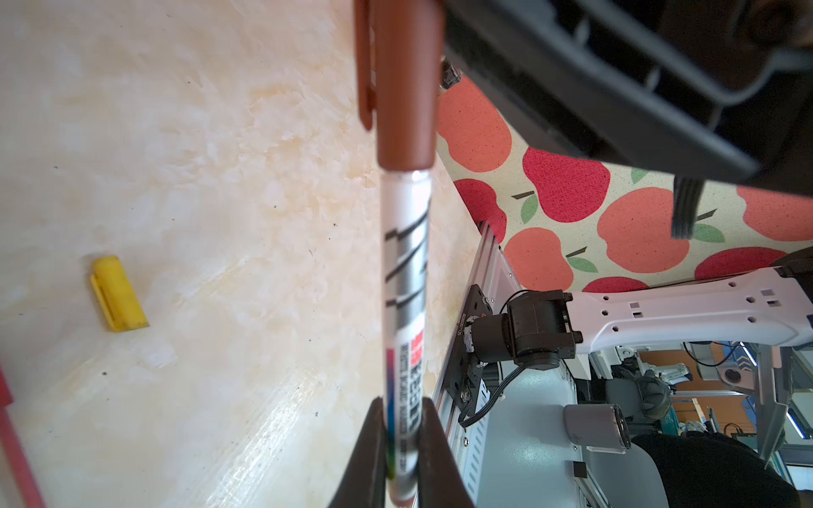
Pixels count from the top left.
Measure longest side of the loose yellow cap at <117, 293>. (in cm) Round it. Answer in JSON. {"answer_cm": 4}
The loose yellow cap at <117, 293> — depth in cm? Round it. Answer in JSON. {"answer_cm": 16}
